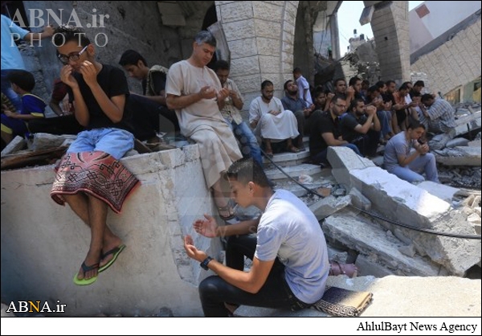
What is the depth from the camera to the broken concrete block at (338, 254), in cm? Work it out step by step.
Opposite edges: (327, 248), (347, 256)
Actual size parallel to the image plane ≈ 20.7 cm
Apparent size = sqrt((347 - 327)^2 + (256 - 248)^2) = 22 px
Focal length ≈ 280 px
Depth = focal length * actual size / apparent size = 280 * 20.7 / 22 = 263.5 cm
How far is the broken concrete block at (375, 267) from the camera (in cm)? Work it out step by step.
Opposite edges: (358, 256), (394, 275)
Actual size parallel to the image plane ≈ 36.8 cm
Apparent size = sqrt((394 - 358)^2 + (275 - 256)^2) = 41 px
Depth = focal length * actual size / apparent size = 280 * 36.8 / 41 = 251.3 cm
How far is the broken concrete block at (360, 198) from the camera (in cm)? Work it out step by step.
Opposite edges: (349, 190), (370, 209)
Actual size parallel to the image plane ≈ 28.7 cm
Apparent size = sqrt((370 - 349)^2 + (209 - 190)^2) = 28 px
Depth = focal length * actual size / apparent size = 280 * 28.7 / 28 = 287.0 cm
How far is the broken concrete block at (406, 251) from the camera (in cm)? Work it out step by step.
Opposite edges: (398, 247), (415, 253)
Actual size parallel to the image plane ≈ 16.9 cm
Apparent size = sqrt((415 - 398)^2 + (253 - 247)^2) = 18 px
Depth = focal length * actual size / apparent size = 280 * 16.9 / 18 = 262.9 cm
